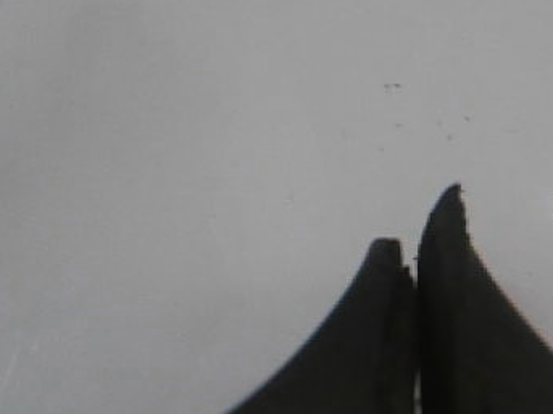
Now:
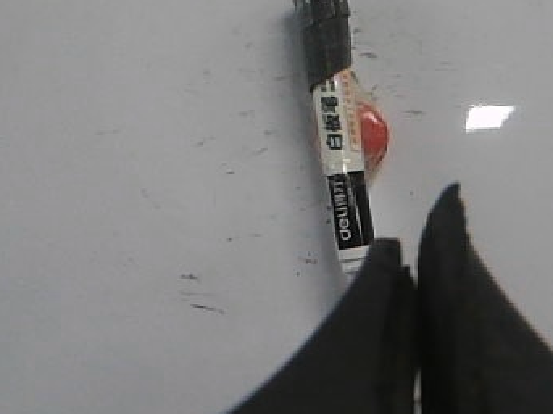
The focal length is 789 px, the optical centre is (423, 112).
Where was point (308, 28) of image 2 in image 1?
hidden
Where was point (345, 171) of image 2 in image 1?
out of view
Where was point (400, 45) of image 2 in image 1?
hidden
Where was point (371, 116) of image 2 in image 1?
hidden
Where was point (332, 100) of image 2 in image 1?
hidden
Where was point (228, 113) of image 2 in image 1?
hidden
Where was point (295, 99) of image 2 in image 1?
hidden
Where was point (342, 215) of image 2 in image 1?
out of view
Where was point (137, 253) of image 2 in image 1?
out of view
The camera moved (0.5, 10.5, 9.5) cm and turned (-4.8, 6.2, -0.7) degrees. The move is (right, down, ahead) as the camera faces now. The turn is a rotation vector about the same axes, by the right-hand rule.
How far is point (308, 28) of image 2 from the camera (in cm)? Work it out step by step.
Match in image 1: hidden, so can't triangulate
Depth ~ 30.4 cm
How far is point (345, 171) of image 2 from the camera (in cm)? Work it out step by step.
Match in image 1: out of view, so can't triangulate
Depth ~ 29.9 cm
